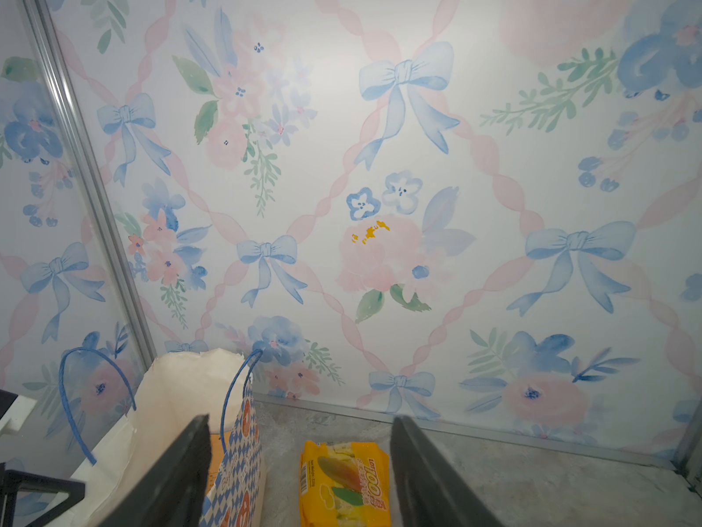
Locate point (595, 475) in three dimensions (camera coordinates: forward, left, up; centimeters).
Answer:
(61.4, -43.5, -35.9)

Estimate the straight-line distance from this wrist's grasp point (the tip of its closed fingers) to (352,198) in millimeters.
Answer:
509

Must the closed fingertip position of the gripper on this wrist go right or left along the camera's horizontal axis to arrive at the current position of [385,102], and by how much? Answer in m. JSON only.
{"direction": "right", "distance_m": 0.069}

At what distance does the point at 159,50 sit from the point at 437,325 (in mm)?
749

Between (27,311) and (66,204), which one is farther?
(66,204)

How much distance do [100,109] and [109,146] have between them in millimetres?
72

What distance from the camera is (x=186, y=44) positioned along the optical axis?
509 millimetres

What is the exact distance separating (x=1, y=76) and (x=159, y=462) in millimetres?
787

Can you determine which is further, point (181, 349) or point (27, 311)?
point (181, 349)

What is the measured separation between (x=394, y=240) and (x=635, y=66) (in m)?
0.39

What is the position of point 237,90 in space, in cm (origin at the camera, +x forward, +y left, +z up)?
(52.8, 21.5, 30.3)

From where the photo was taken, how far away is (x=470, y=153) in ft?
1.73

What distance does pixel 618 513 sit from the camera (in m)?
0.56

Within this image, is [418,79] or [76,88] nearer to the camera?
[418,79]

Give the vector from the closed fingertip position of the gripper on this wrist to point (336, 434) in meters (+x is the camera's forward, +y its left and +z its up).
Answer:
(0.570, 0.023, -0.306)

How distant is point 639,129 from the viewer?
1.637ft

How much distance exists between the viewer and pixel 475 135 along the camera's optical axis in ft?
1.70

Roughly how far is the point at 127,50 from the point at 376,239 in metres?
0.60

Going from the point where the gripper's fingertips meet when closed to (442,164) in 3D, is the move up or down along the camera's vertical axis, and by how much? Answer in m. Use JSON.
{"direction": "up", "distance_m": 0.210}

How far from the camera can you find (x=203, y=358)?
0.49 meters

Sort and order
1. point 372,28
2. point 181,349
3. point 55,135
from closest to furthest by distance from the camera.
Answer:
point 372,28 → point 55,135 → point 181,349

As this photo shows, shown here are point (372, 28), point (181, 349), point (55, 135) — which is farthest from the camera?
point (181, 349)

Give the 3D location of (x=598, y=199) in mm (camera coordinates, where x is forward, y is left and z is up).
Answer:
(532, -382, 94)

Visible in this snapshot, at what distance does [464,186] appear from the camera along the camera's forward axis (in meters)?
0.55

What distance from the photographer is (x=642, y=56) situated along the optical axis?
47.5cm

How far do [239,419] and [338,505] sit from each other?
0.771 ft

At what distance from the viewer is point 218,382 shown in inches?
19.52
